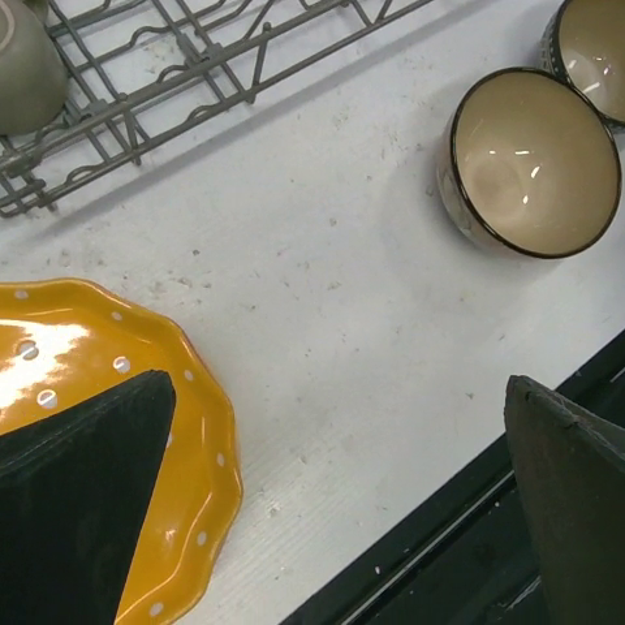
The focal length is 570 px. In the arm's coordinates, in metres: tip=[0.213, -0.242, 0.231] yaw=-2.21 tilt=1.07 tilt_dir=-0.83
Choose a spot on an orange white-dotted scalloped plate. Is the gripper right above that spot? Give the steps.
Orange white-dotted scalloped plate: pixel (4, 352)
Going straight down, the gripper lands at: (241, 397)
Gap right in the image ≈ -0.123 m
Gap up in the image ≈ 0.020 m
Image right, in the arm's axes = (cos(yaw), sin(yaw)) = (cos(-2.21), sin(-2.21)) = (-0.597, -0.803)
Image up, in the arm's axes = (-sin(yaw), cos(yaw)) = (0.803, -0.597)
Move = gap right · image right + gap up · image up = -0.123 · (-0.597, -0.803) + 0.020 · (0.803, -0.597) = (0.089, 0.087) m
New position = tip + move = (0.213, -0.242) + (0.089, 0.087) = (0.302, -0.155) m
Distance to move = √(0.089² + 0.087²) = 0.124 m
Lined up (within 0.02 m)? 0.124 ≥ 0.02, so no
